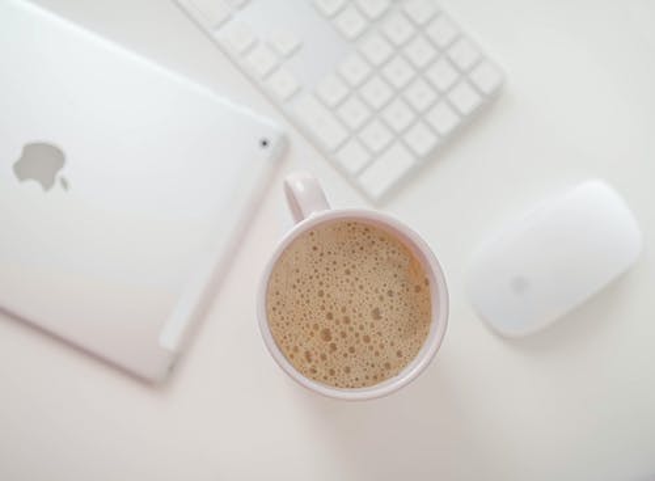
So how far away from us is the white computer mouse in this picture in centimetres? Reply in plain English. Answer: Roughly 57.3 cm.
Which of these is closer to the viewer: the spot at (615, 63) or the white coffee mug? Reply in plain English. Answer: The white coffee mug.
i need the depth for the apple logo
(Unit: centimetres) Reply in plain English. Answer: Maybe 57.0 cm.
